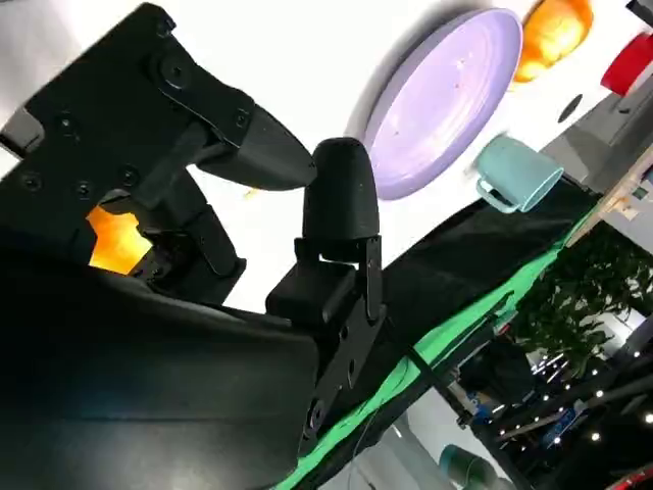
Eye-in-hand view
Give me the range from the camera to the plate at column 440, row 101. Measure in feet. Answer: about 1.3 feet
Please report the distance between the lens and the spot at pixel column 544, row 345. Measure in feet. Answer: about 13.1 feet
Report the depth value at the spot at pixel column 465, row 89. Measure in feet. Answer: about 1.3 feet
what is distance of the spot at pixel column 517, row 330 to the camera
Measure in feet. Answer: about 13.5 feet
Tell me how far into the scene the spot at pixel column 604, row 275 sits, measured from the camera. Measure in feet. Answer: about 12.2 feet
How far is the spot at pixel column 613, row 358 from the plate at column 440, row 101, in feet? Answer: about 19.1 feet
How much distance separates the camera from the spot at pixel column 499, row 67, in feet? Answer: about 1.3 feet
